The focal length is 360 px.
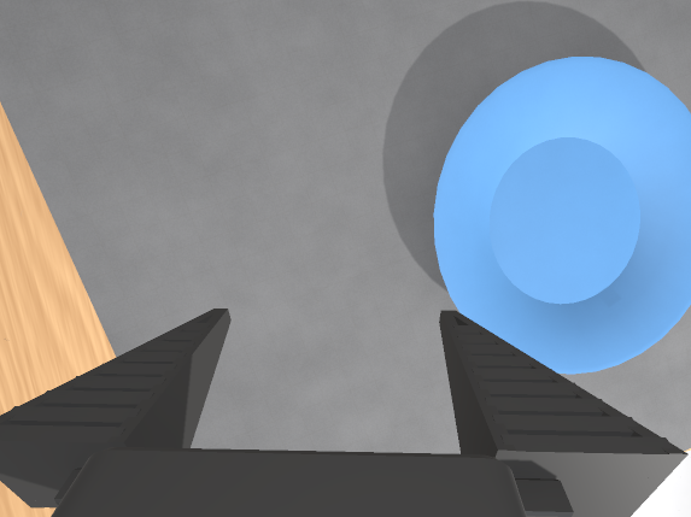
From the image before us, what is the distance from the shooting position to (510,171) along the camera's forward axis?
0.183m

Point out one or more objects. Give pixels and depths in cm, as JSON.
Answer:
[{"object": "plate", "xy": [578, 213], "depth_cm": 18.8}]

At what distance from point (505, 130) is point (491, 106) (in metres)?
0.014

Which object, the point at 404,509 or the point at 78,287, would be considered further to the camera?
the point at 78,287

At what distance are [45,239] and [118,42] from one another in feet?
0.307

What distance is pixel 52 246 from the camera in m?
0.166

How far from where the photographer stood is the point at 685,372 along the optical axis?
205 mm

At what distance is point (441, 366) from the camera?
0.188 m

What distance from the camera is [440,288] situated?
0.611ft

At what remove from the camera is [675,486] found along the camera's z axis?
946 millimetres

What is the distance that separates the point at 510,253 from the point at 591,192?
0.056 meters

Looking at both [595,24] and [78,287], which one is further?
[595,24]

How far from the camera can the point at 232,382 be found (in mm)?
177

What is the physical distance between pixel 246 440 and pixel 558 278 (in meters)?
0.184

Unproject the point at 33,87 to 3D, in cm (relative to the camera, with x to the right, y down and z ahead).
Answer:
(-13.5, -7.4, 16.2)

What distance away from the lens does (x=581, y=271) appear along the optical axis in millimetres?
190

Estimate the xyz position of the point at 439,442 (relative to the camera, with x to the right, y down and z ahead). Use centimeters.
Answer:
(5.2, 10.1, 19.1)
